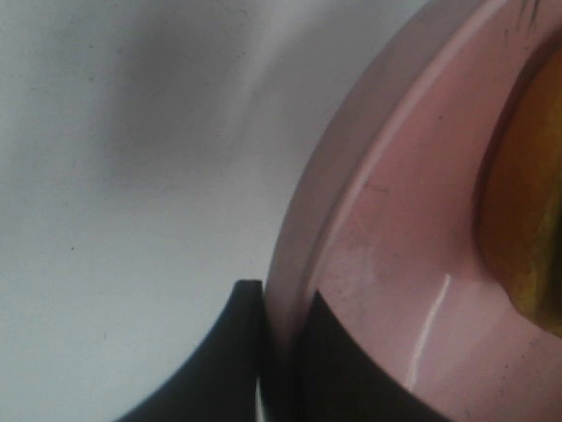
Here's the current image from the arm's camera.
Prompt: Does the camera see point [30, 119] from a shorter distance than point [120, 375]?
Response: Yep

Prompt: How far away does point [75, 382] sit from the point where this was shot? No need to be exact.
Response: ~7 inches

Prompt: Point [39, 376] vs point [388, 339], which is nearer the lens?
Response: Point [388, 339]

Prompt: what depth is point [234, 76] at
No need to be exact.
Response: ~7 inches

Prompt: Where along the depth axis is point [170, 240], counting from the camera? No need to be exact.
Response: ~7 inches

